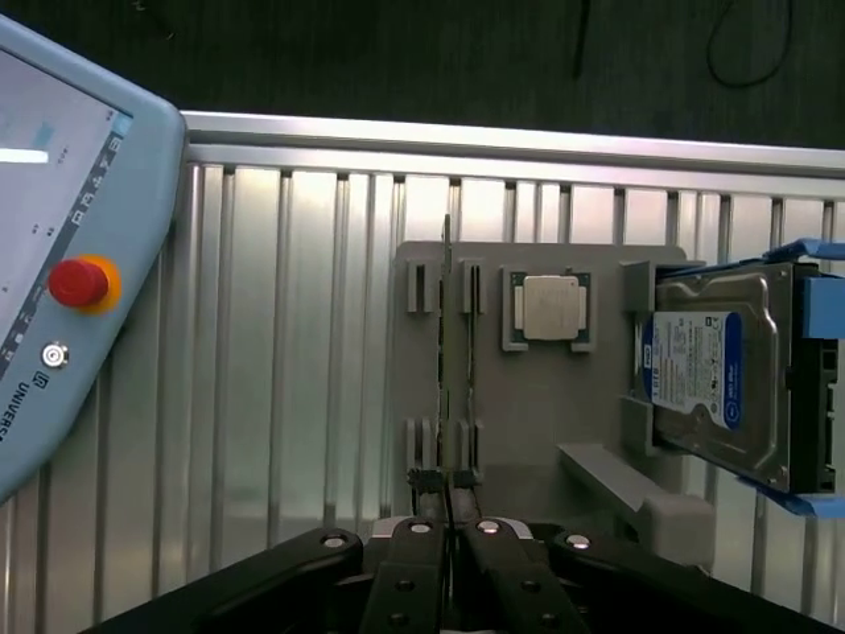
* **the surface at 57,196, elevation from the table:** 33 mm
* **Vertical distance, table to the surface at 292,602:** 281 mm
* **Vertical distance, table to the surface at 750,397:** 135 mm
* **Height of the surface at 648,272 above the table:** 47 mm
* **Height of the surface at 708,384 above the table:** 102 mm
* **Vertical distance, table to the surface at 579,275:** 18 mm
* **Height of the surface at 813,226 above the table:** 0 mm
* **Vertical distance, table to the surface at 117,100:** 37 mm
